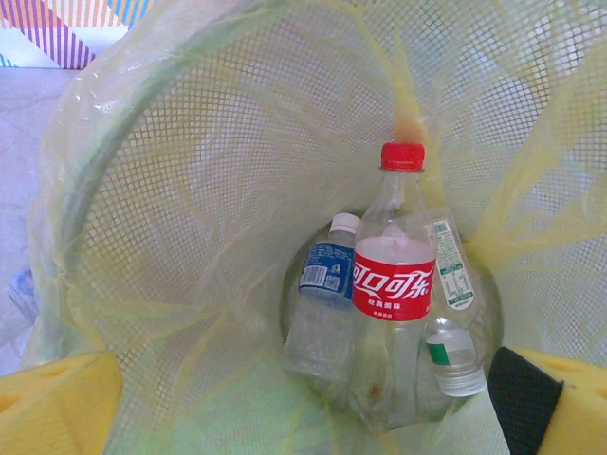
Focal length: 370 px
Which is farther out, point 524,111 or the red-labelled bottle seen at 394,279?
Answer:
The red-labelled bottle seen at 394,279.
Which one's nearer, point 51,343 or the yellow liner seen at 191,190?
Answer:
Point 51,343.
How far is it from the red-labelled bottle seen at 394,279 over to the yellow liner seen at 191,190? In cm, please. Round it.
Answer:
15 cm.
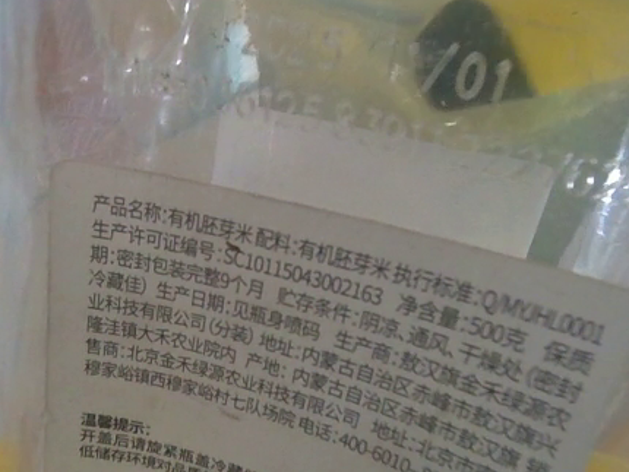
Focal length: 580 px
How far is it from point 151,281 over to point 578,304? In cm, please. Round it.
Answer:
3 cm.
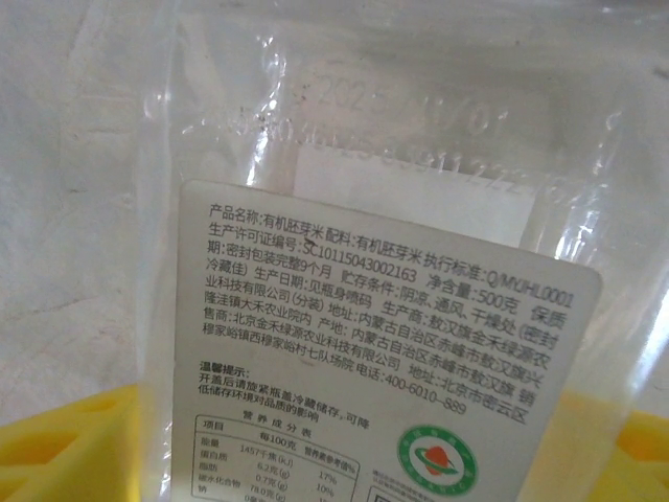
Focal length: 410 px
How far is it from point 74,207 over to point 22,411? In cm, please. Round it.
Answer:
10 cm.
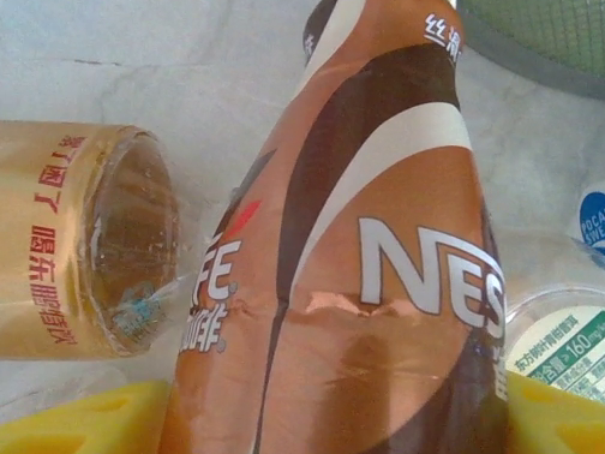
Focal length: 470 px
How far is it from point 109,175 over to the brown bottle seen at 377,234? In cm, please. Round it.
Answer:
8 cm.
